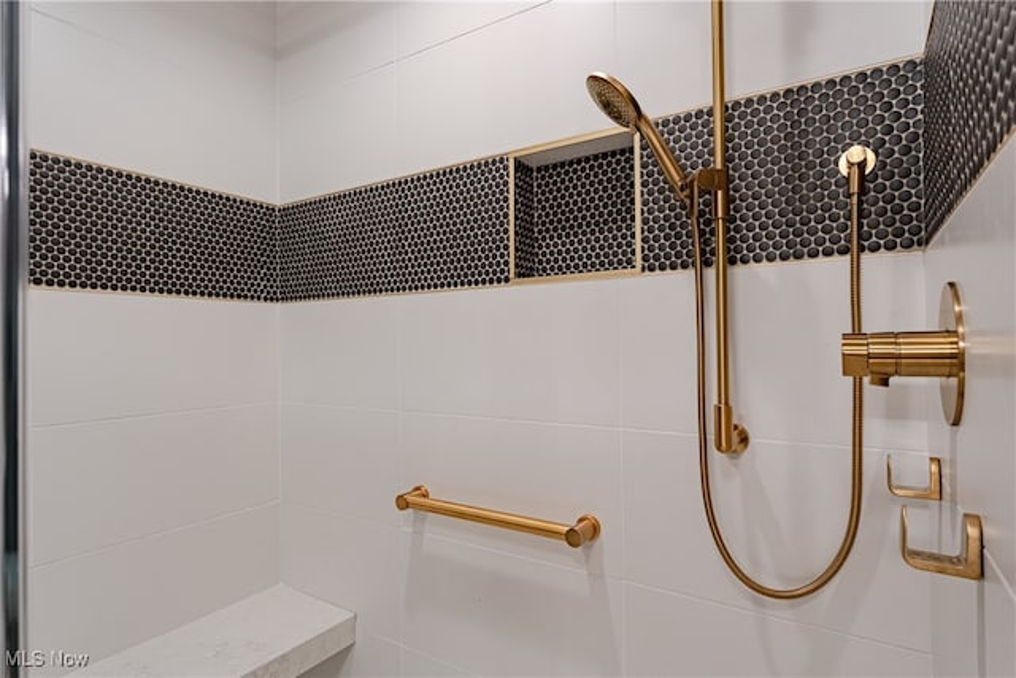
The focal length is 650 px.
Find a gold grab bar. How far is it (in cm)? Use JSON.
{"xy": [502, 518], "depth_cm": 139.3}
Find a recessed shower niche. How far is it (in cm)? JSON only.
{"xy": [577, 208], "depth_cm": 150.4}
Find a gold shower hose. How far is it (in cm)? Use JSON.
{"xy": [856, 416], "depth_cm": 107.0}
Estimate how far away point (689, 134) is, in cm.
125.8
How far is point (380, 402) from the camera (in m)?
1.674
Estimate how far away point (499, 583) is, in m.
1.484
